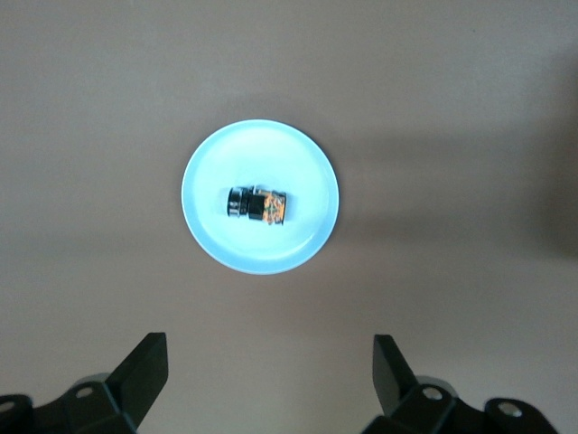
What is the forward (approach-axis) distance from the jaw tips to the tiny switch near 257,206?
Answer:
Ignoring sideways offset, the tiny switch near 257,206 is ahead of the fingertips along the approach axis by 0.243 metres.
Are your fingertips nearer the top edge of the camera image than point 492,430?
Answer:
Yes.
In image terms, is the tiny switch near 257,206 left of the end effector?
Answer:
Yes.
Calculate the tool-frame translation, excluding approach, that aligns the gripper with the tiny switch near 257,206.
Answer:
The sideways and vertical offset from the gripper's axis to the tiny switch near 257,206 is 0.029 metres to the left and 0.057 metres up.
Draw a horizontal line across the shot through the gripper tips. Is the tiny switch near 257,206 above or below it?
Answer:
In the shot, the tiny switch near 257,206 is above the gripper tips.
